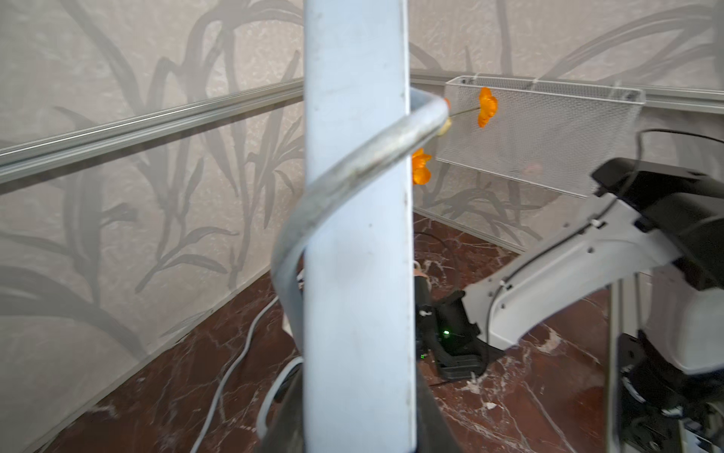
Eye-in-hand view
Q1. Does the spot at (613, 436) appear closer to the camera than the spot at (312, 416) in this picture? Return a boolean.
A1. false

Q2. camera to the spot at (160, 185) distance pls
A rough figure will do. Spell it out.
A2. four hundred sixty-four millimetres

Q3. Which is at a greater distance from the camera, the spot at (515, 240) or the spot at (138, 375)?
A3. the spot at (515, 240)

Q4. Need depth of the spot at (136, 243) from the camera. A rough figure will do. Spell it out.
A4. four hundred sixty-two millimetres

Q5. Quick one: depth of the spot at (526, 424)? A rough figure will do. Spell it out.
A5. four hundred nine millimetres

